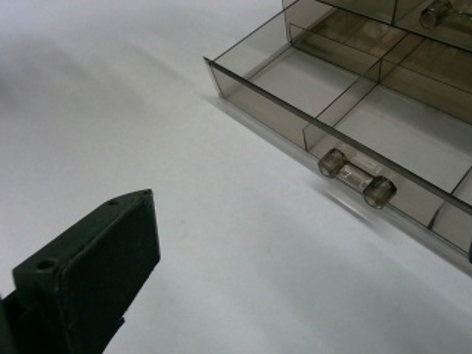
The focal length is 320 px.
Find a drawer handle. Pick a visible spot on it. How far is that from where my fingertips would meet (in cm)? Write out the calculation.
Where the fingertips would meet: pixel (309, 195), depth ~ 11.2 cm
Drawer handle: pixel (376, 188), depth ~ 13.3 cm
Ahead = object depth - fingertip depth = 13.3 - 11.2 = 2.1 cm
Right of the fingertips ~ 3.0 cm
Down from the fingertips ~ -0.2 cm
Total distance = sqrt(ahead**2 + right**2 + down**2) = sqrt(2.1**2 + 3.0**2 + (-0.2)**2) = 3.7 cm
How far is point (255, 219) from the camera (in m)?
0.153
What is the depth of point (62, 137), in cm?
20.6
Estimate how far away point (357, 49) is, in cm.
19.2
